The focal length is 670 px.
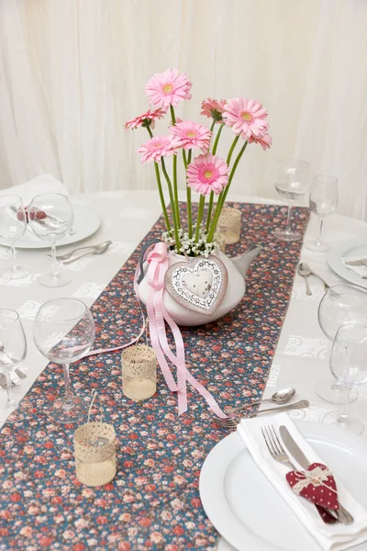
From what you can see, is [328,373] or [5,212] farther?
[5,212]

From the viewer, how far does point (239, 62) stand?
2.88m

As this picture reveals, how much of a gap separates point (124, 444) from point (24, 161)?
2447 mm

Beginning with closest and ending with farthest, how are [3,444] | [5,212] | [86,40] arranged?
[3,444] < [5,212] < [86,40]

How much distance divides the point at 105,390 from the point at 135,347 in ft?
0.33

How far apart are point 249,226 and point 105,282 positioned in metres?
0.53

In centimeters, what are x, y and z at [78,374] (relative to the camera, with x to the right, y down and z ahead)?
(-20, 19, 127)

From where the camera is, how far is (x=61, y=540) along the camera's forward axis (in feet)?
2.94

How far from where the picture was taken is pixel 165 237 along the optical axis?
1.46 m

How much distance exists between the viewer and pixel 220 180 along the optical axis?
1324 millimetres

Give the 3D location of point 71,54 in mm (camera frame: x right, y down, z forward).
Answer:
(-502, -986, 3004)

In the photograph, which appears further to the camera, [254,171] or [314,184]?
[254,171]

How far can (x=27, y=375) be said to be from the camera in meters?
1.26

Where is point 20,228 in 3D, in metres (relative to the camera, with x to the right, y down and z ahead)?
(-0.39, -0.11, 1.61)

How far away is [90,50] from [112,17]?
0.17 metres

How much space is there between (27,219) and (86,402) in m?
0.65

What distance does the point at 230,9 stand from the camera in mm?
2746

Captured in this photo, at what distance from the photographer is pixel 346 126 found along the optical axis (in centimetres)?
283

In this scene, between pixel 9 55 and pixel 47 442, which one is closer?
pixel 47 442

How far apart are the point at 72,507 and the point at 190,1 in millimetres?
2347

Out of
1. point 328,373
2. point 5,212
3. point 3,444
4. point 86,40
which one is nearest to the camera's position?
point 3,444

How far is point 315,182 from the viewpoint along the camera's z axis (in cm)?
182

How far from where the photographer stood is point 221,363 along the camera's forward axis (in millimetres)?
1313
